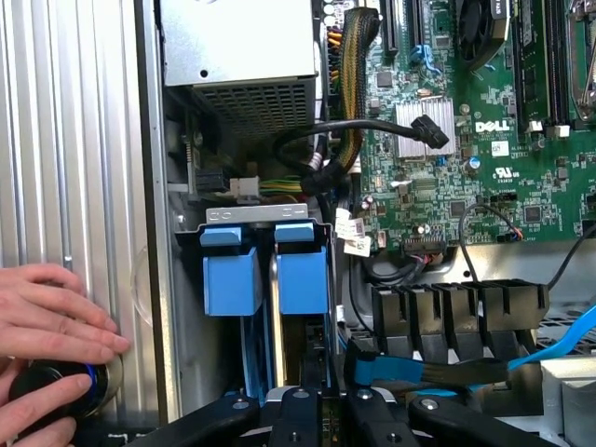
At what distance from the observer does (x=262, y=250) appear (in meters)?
0.171

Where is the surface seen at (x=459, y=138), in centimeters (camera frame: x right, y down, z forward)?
(12.9, -7.1, 28.8)

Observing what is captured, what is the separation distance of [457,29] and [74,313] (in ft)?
1.225

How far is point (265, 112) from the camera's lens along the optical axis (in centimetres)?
18.9

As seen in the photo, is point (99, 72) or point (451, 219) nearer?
point (451, 219)

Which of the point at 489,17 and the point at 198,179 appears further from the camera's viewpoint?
the point at 489,17

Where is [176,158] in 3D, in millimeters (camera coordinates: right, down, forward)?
(-55, -31, 166)

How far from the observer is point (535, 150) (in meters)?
0.285

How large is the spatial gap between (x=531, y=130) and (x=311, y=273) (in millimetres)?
224

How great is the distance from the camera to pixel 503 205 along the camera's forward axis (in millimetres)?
287

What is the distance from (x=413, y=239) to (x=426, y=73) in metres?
0.133

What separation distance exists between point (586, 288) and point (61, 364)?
42.7 cm

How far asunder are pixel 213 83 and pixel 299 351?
0.121m

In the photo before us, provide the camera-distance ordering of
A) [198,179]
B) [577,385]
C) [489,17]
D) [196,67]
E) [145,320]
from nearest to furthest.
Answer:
[196,67] → [198,179] → [577,385] → [489,17] → [145,320]

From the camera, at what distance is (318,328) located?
163 mm

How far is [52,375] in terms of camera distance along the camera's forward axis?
0.274 meters

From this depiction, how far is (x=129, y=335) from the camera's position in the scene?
1.068 ft

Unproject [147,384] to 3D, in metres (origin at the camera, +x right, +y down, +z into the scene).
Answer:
(-0.133, 0.139, 0.324)

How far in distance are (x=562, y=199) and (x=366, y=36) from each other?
205 millimetres

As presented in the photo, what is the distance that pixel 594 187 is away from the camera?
28.5 centimetres

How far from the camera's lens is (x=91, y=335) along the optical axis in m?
0.295

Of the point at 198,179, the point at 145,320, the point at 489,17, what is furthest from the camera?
the point at 145,320

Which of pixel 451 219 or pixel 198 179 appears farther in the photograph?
pixel 451 219
